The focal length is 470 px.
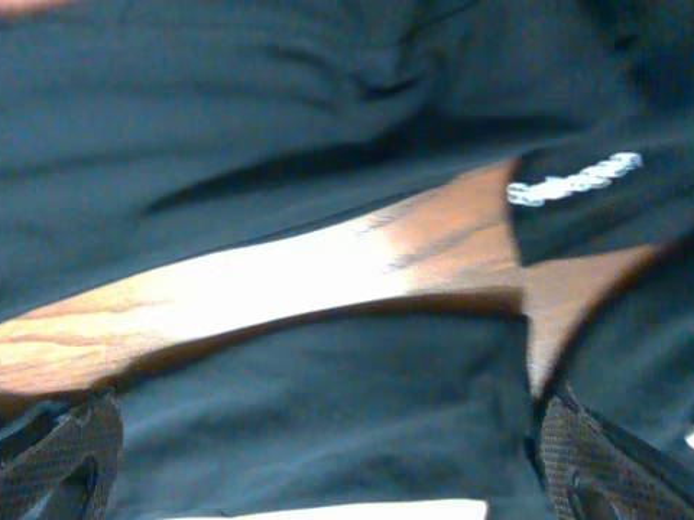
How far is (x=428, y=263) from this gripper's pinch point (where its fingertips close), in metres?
0.15

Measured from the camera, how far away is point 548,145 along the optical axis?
0.20m

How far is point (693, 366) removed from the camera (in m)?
0.22

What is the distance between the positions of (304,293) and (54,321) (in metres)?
0.15

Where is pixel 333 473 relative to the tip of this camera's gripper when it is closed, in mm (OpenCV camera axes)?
(-5, 95, 189)

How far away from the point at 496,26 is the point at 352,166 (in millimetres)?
82

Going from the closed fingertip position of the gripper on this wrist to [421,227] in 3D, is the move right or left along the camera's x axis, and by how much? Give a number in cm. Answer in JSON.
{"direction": "right", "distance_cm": 3.9}

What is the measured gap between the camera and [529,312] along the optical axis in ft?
0.77

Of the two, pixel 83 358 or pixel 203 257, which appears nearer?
pixel 203 257

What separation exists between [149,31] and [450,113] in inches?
5.46

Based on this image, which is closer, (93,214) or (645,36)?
(645,36)

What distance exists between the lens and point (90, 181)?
0.23 meters

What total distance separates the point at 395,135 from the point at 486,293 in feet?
0.29

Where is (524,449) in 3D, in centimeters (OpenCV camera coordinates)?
(9.5, 10.2, 25.5)

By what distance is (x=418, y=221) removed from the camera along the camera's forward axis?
0.22m

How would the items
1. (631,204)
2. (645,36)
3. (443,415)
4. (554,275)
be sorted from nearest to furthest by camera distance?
(645,36)
(631,204)
(554,275)
(443,415)

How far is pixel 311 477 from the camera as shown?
0.941ft

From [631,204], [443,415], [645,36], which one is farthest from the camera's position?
[443,415]

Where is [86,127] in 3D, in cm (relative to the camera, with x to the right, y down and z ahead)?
(-12.8, -6.5, 22.4)

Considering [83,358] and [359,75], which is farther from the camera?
[83,358]

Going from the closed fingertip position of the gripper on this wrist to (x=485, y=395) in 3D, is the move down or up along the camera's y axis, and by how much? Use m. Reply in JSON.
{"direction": "down", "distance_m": 0.037}

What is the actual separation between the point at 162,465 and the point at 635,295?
0.29 m

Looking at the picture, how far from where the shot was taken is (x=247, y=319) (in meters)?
0.25

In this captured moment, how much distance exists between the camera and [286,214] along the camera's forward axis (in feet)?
0.75

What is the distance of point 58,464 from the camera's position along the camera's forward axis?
0.255 feet

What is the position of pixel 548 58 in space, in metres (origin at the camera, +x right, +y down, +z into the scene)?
(0.081, -0.081, 0.188)

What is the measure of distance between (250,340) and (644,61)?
21.9 centimetres
